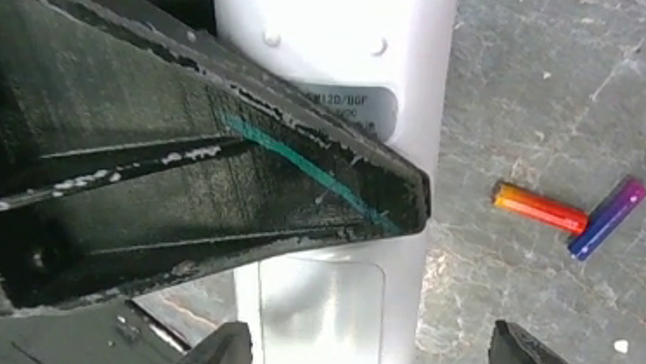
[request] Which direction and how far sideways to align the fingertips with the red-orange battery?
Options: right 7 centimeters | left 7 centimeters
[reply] right 7 centimeters
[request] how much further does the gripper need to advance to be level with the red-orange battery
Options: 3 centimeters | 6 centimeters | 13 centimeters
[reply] 13 centimeters
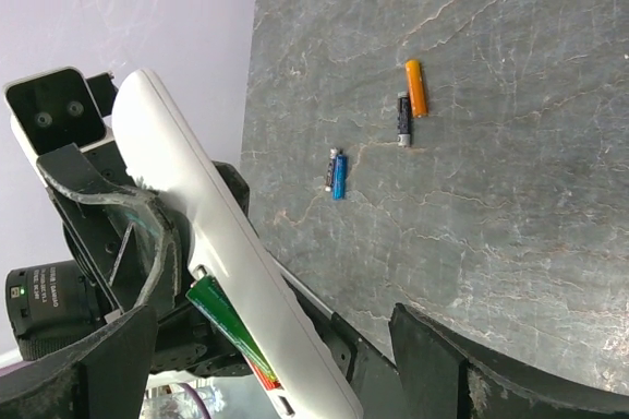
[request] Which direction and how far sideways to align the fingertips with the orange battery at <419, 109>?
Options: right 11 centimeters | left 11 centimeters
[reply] right 11 centimeters
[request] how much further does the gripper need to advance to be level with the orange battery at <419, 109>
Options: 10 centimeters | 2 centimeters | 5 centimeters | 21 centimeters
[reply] 21 centimeters
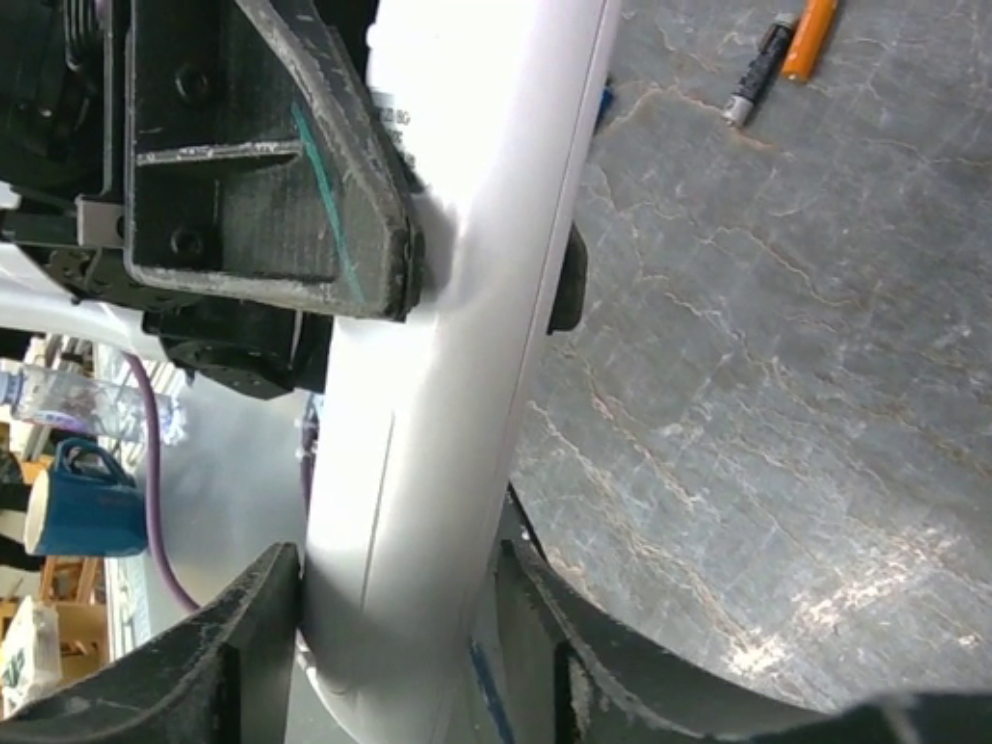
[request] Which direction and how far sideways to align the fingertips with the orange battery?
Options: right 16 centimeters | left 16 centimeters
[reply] right 16 centimeters
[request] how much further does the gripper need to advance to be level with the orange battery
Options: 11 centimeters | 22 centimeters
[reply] 22 centimeters
